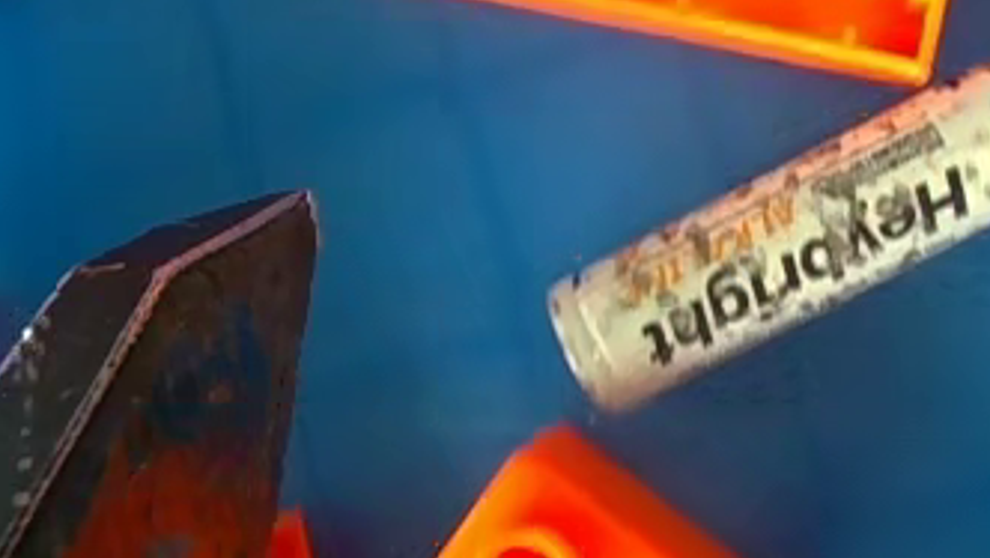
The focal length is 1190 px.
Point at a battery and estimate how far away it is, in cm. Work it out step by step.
Pixel: (943, 165)
Endpoints: (771, 175), (836, 303)
Apparent size = √((836 - 771)² + (303 - 175)²) = 144 px
Actual size ≈ 1.3 cm
Depth = focal length · actual size / apparent size = 1190 · 1.3 / 144 = 10.7 cm
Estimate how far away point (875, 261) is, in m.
0.104
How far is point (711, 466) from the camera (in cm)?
11.4
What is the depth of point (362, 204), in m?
0.122
